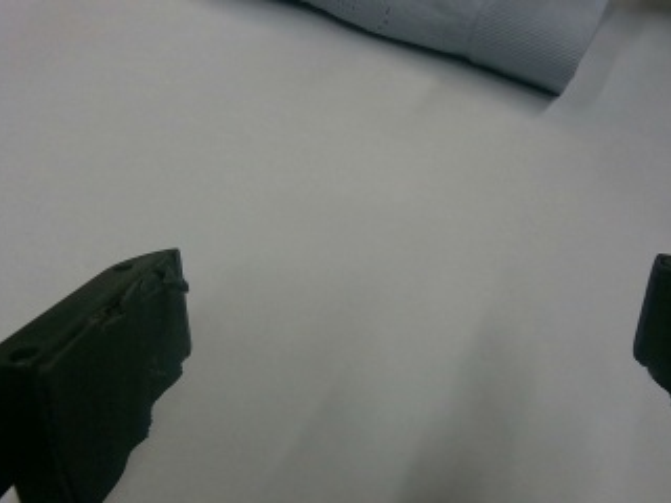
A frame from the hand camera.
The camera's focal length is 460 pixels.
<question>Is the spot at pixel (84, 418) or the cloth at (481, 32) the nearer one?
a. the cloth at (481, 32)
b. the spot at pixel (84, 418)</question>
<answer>b</answer>
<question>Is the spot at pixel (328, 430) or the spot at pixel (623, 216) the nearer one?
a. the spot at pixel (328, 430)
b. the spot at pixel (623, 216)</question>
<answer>a</answer>
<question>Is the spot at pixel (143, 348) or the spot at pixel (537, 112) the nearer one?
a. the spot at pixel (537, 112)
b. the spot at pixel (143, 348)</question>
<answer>b</answer>
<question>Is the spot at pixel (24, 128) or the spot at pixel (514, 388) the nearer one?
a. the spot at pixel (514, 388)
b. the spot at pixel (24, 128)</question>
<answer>a</answer>
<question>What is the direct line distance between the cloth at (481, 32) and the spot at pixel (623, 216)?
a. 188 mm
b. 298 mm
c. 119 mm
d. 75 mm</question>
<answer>c</answer>
